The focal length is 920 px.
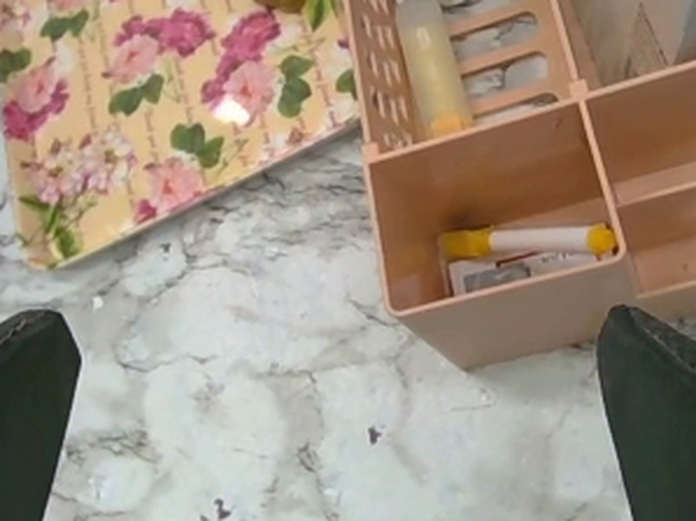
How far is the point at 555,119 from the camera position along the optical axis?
327 millimetres

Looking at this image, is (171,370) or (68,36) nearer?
(171,370)

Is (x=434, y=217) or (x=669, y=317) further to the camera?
(x=434, y=217)

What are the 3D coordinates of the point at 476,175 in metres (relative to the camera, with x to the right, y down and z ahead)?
(0.051, -0.034, 0.360)

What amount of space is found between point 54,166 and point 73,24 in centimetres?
9.5

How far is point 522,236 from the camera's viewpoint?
1.179ft

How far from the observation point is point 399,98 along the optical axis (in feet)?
1.340

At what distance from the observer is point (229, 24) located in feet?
1.649

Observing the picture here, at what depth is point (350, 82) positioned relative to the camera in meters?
0.461

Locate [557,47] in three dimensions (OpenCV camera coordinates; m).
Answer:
(0.099, -0.101, 0.424)

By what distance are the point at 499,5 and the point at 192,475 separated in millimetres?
269

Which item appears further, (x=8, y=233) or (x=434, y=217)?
(x=8, y=233)

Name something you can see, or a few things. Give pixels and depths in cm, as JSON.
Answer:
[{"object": "flowery tray", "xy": [117, 101], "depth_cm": 51.5}]

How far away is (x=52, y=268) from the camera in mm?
496

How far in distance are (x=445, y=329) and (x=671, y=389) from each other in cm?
22.6

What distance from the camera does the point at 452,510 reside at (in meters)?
0.378

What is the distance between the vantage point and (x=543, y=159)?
13.87 inches

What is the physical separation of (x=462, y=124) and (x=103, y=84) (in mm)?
225
